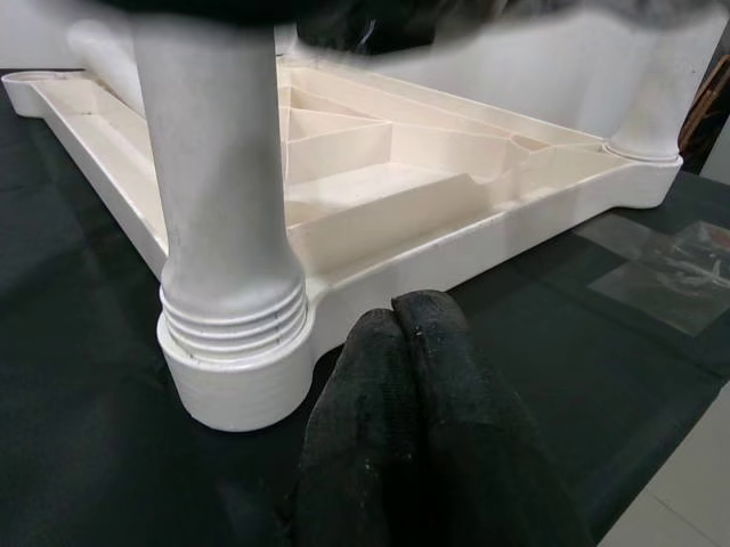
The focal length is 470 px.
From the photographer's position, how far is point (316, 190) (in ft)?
1.04

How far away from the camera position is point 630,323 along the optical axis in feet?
0.75

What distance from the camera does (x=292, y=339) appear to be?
146 millimetres

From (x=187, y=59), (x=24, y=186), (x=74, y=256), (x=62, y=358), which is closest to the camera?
(x=187, y=59)

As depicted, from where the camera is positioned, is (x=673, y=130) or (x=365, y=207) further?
(x=673, y=130)

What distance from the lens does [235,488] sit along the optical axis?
0.14 m

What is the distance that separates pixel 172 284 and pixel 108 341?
7.7cm

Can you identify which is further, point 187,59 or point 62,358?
point 62,358

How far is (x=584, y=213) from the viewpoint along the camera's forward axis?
0.992ft

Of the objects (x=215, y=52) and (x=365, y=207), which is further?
(x=365, y=207)

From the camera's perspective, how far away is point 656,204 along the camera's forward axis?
1.119ft

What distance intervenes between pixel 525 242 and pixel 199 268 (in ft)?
0.62

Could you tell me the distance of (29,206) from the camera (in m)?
0.28

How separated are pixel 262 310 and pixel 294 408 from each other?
0.04m

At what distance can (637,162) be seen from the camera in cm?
32.4

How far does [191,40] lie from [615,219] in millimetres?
321

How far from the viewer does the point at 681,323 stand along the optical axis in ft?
0.77

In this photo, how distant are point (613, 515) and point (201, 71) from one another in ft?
0.57

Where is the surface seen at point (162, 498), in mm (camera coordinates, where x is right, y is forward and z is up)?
(-60, 137, -66)

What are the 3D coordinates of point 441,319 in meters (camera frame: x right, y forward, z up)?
(0.013, 0.078, -0.007)

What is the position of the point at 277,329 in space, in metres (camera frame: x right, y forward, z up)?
(-0.027, 0.140, -0.016)

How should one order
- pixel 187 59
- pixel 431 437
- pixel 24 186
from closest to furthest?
pixel 431 437 < pixel 187 59 < pixel 24 186
